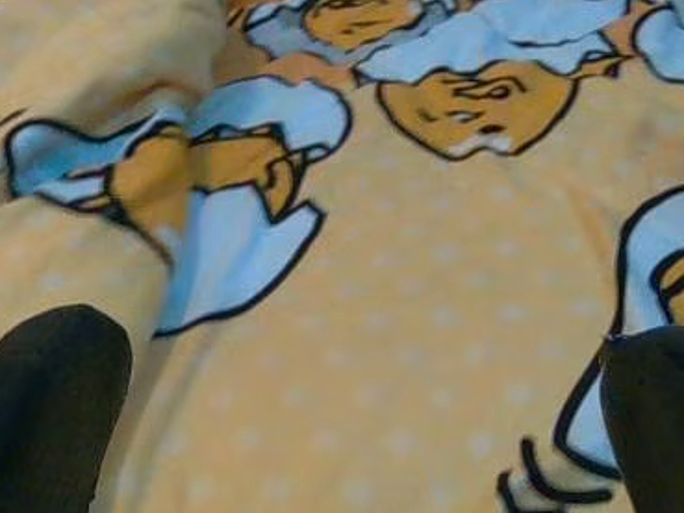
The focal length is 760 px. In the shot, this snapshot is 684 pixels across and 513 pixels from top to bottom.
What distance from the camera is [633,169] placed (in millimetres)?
424

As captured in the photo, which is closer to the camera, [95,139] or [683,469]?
[683,469]

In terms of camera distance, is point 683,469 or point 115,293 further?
point 115,293

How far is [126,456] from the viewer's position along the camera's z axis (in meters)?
0.291

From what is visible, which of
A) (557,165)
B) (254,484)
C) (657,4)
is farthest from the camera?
(657,4)

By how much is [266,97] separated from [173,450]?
292 millimetres

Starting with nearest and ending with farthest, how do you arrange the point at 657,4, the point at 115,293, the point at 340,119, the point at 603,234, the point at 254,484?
the point at 254,484 → the point at 115,293 → the point at 603,234 → the point at 340,119 → the point at 657,4

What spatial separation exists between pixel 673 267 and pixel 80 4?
37.1 centimetres

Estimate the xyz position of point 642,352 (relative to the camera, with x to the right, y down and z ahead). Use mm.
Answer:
(37, 12, 95)

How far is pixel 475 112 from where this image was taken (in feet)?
1.617

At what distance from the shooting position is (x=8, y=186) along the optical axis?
371 millimetres

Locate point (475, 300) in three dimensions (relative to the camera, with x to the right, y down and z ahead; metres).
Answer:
(0.061, 0.021, 0.349)

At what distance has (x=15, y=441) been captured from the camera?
0.067m

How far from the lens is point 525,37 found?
58.7 cm

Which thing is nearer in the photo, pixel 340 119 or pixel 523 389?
pixel 523 389

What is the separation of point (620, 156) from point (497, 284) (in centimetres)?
13.6

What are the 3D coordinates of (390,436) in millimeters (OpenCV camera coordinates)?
(19, 71, 297)

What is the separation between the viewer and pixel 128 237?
0.358 metres

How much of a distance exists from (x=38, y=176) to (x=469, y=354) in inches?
9.15

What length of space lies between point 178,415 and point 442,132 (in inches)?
9.97

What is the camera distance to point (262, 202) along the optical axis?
42.3 centimetres

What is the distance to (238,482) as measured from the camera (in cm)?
28.4

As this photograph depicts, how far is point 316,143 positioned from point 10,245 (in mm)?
194
